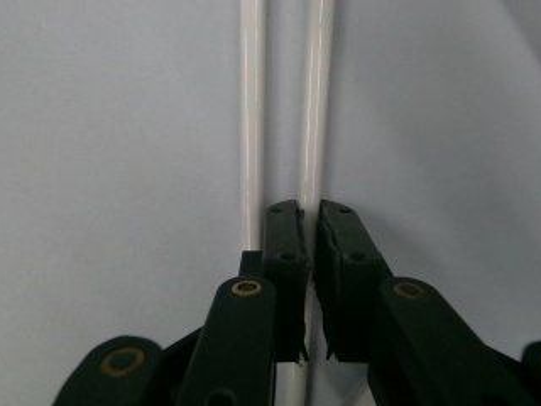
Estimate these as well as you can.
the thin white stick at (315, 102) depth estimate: 0.082 m
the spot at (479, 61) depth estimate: 0.100 m
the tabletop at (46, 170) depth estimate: 0.107 m
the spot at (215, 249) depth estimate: 0.097 m
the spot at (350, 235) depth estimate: 0.077 m
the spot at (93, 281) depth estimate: 0.110 m
